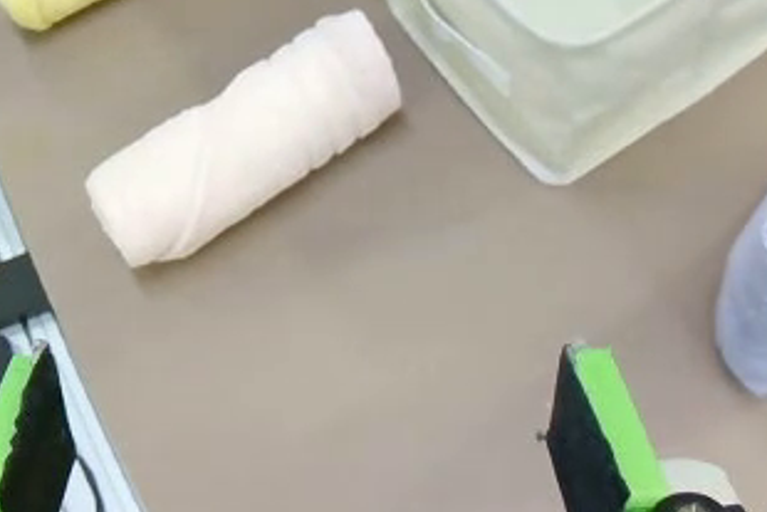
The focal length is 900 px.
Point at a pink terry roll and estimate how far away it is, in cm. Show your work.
Position in the image: (209, 166)
Endpoints: (108, 234), (383, 50)
Size in pixels = sqrt((383 - 108)^2 + (234 - 50)^2) = 331 px
Physical size ≈ 21.4 cm
Distance = focal length * physical size / size in pixels = 900 * 21.4 / 331 = 58.2 cm
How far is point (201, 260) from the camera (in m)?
0.607
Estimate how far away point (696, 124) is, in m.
0.585
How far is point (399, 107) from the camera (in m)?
0.640
